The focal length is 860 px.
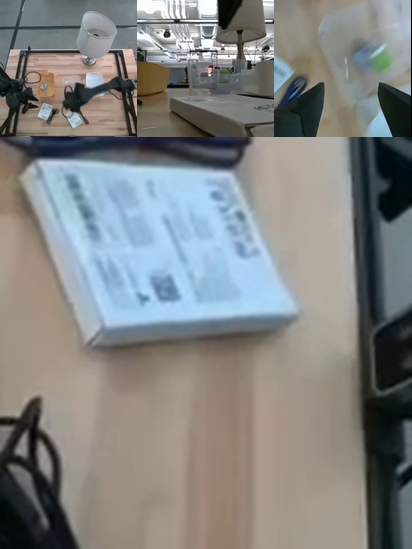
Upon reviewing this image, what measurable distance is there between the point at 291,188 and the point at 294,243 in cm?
4.2

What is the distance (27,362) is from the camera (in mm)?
326

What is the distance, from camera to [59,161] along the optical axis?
1.251ft

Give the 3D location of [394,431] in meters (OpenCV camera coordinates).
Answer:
(0.091, 0.045, 0.435)

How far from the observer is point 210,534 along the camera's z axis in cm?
33.8

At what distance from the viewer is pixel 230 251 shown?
16.45 inches

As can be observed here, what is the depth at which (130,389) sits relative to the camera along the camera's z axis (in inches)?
13.86

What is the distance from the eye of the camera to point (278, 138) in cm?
52.3

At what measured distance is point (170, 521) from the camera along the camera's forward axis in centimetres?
32.9

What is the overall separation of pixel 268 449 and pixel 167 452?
0.186ft

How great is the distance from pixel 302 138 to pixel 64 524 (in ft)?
1.081

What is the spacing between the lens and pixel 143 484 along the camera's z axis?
0.331 metres

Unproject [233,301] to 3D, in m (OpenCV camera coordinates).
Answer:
(0.011, -0.018, 0.400)

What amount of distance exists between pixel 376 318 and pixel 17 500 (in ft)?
0.875

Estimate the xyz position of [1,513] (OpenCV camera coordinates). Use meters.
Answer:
(-0.069, 0.057, 0.276)

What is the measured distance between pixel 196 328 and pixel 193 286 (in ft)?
0.062

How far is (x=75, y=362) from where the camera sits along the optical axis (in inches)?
13.41
